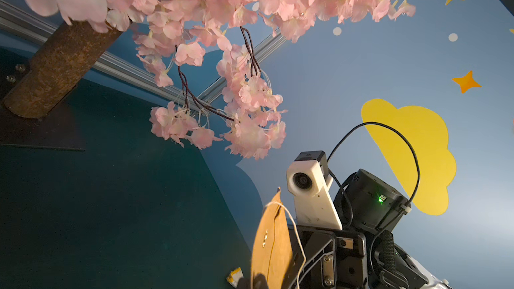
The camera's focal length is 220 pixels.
How far left/right must the TCP travel to sit in line with the tree trunk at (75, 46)?
225 mm to the left, more or less.
Ignoring left-right and up-down, how far ahead of the fingers along the tool axis is the tree trunk?
That'd be 249 mm.
